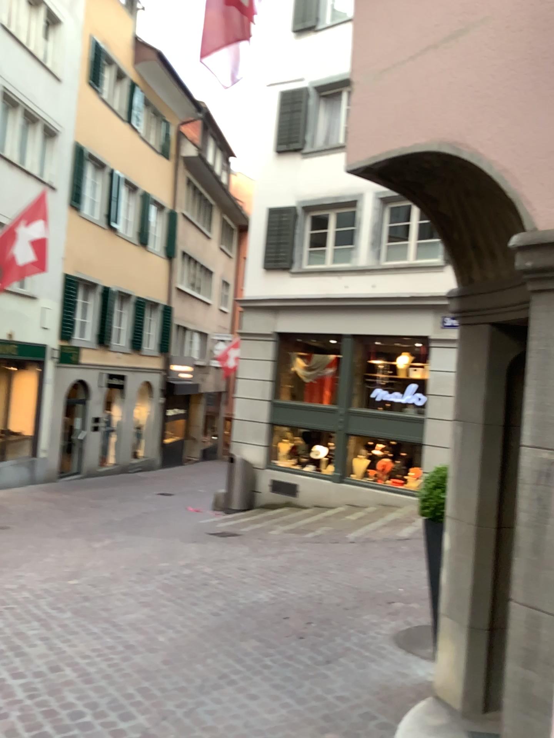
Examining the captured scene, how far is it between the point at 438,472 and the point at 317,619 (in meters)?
1.75

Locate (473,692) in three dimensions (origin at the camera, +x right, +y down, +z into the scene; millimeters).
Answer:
(979, 1634, 3096)

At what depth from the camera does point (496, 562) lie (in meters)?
3.18

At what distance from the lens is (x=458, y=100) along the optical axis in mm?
2350

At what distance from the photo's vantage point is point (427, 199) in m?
3.09

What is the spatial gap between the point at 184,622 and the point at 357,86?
3758 millimetres

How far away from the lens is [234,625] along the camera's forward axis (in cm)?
456

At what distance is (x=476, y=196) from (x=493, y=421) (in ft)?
3.71

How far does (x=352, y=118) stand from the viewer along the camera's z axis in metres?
2.76

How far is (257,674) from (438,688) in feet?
3.77

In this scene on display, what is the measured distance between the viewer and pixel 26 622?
4293 millimetres

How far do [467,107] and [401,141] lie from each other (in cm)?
31

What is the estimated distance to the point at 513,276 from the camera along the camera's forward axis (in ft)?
9.28

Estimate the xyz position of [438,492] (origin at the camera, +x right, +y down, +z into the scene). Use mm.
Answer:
(993, 782, 3818)

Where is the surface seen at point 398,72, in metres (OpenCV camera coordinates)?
(0.50, -1.24, 2.59)

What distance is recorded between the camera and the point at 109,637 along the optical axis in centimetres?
418

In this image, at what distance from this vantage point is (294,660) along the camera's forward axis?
4039mm

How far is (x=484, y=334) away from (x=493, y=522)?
96 centimetres
